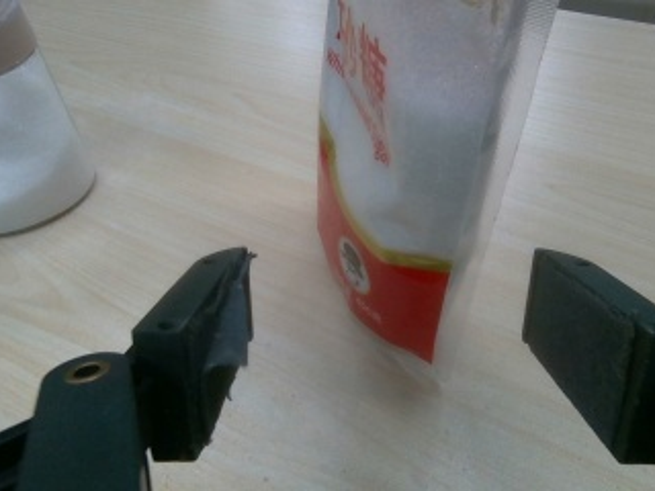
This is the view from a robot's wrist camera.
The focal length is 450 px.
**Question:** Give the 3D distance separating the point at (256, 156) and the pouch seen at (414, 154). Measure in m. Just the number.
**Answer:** 0.19

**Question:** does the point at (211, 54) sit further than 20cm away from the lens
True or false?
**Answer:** true

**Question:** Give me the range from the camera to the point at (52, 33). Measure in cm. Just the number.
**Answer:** 43

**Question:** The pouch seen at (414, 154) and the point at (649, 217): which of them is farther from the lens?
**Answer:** point at (649, 217)

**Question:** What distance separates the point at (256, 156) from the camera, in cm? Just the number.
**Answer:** 28

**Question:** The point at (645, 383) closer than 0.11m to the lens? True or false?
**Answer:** true

